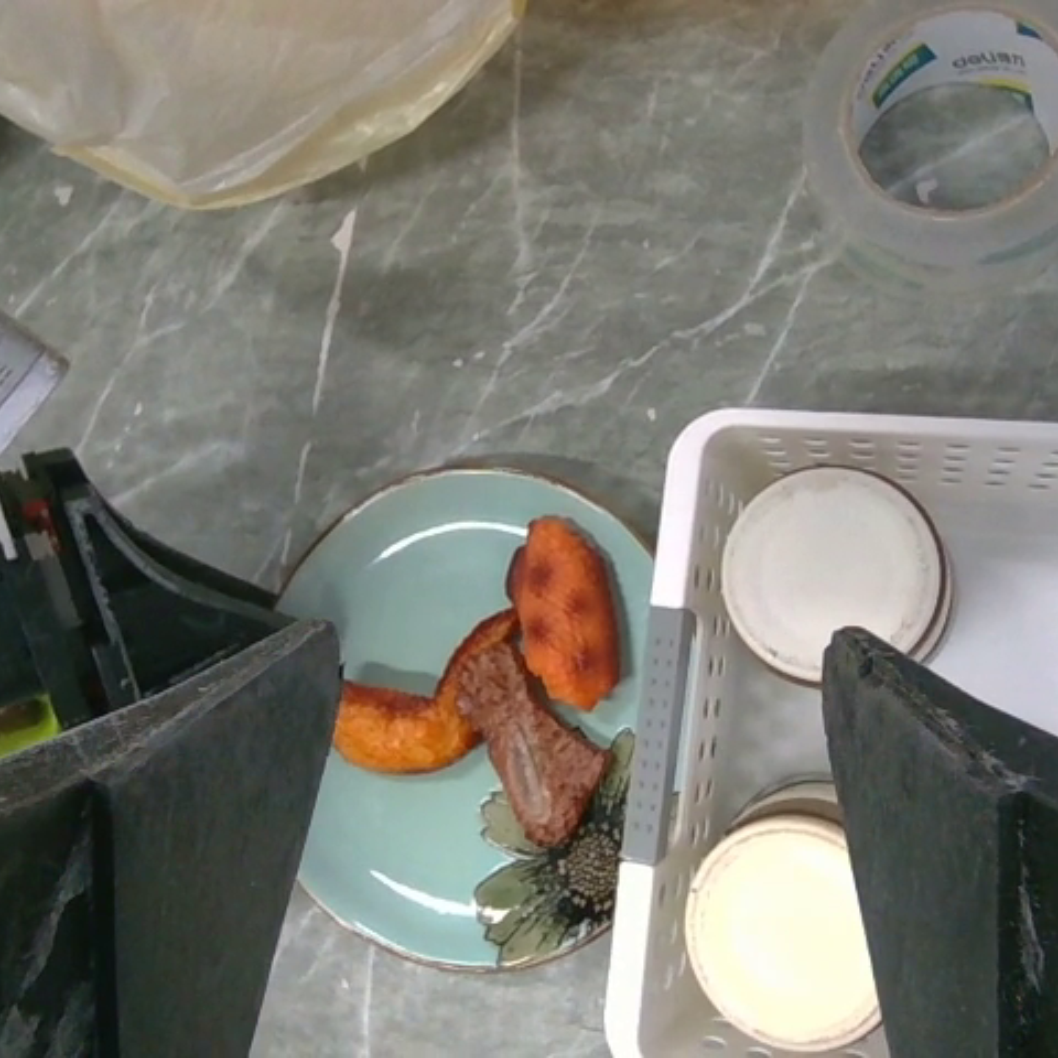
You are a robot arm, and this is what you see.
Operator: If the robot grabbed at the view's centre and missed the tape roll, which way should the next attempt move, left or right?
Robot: right
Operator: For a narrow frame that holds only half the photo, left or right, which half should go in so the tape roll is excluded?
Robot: left
